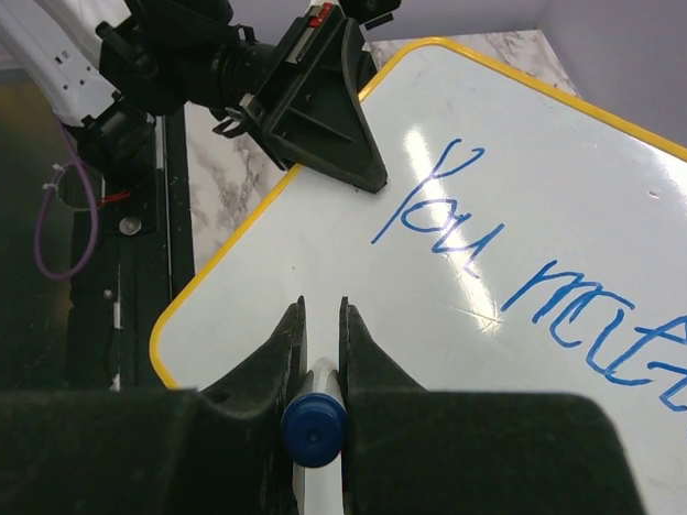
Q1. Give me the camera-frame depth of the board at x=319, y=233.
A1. About 25.8 centimetres

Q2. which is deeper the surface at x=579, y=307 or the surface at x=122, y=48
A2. The surface at x=122, y=48

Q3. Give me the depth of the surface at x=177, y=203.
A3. About 63.5 centimetres

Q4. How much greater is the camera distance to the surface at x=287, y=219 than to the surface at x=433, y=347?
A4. About 5.2 centimetres

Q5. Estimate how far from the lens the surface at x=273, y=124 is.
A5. About 26.5 centimetres

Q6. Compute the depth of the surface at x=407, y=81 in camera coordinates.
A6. About 27.2 centimetres

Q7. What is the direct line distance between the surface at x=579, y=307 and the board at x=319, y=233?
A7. About 14.3 centimetres

